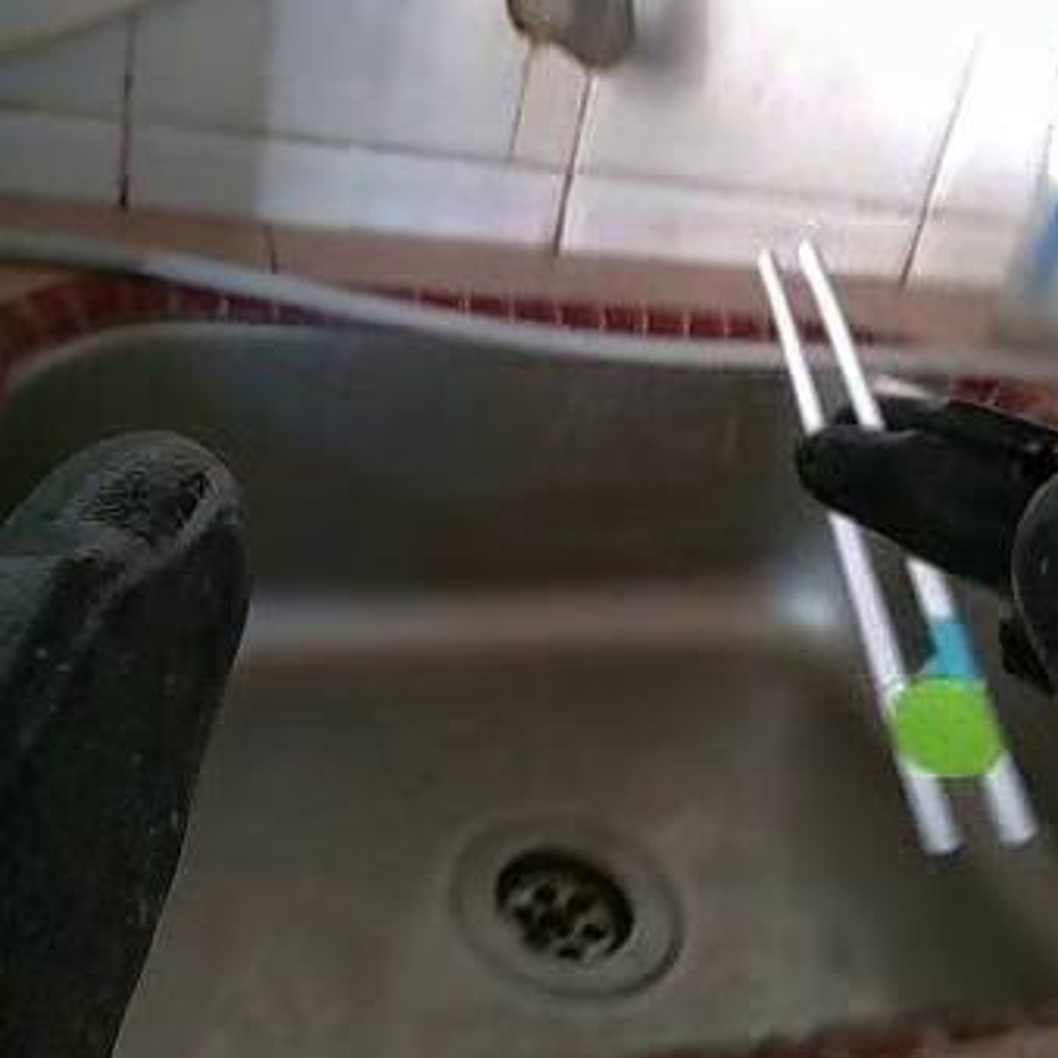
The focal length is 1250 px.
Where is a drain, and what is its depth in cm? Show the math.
Location: (560, 903)
Opposite edges: (454, 908), (675, 908)
Apparent size = 675 - 454 = 221 px
Actual size ≈ 8.2 cm
Depth = focal length × actual size / apparent size = 1250 × 8.2 / 221 = 46.4 cm
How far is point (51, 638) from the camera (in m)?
0.068
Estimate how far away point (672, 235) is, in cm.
59.7
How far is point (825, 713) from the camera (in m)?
0.558
